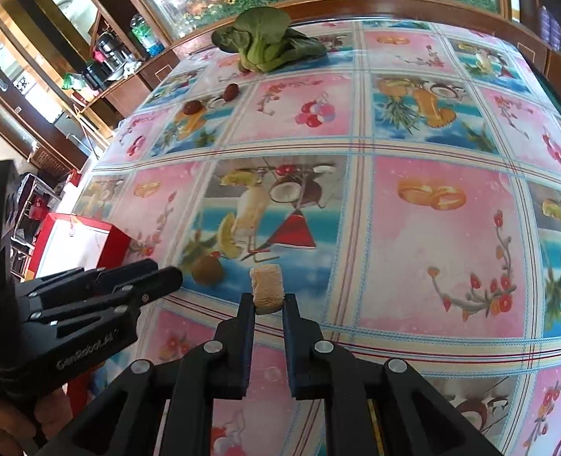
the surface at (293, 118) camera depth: 22.3 centimeters.
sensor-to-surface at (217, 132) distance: 25.4 centimeters.
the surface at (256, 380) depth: 12.4 centimeters.
